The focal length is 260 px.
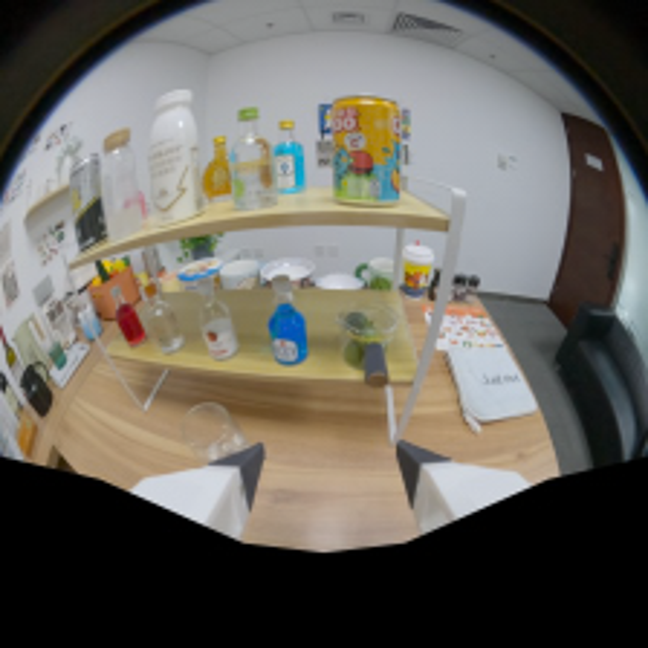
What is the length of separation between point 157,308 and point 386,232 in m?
1.96

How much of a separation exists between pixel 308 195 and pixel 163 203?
15.2cm

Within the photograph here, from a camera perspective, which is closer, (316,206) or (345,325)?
(316,206)

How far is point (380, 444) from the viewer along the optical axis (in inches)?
14.03

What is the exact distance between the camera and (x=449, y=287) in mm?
185

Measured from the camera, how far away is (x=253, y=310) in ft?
1.25

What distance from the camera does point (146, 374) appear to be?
0.47 metres

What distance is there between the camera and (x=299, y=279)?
63.9 cm

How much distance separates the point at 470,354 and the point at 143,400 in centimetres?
70.5

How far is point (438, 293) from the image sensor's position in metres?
0.19

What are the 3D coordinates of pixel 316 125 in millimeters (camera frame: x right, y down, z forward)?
(-56, -1501, 1445)

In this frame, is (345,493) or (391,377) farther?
(345,493)

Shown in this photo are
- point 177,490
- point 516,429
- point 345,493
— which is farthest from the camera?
point 516,429

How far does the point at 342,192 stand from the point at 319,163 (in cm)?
185.4

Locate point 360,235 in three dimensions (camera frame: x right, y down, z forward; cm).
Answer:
(29.5, -74.1, 197.5)

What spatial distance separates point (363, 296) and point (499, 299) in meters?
2.49

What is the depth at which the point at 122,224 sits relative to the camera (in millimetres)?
195

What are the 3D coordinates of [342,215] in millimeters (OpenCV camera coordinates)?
(13, -78, 166)

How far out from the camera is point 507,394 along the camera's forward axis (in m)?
0.38

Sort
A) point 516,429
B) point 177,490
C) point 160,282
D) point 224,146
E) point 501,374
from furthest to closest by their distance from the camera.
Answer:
1. point 160,282
2. point 501,374
3. point 516,429
4. point 224,146
5. point 177,490

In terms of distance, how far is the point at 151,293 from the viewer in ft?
0.85

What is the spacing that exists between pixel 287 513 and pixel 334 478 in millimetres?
85

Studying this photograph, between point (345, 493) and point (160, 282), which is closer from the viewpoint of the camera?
point (345, 493)
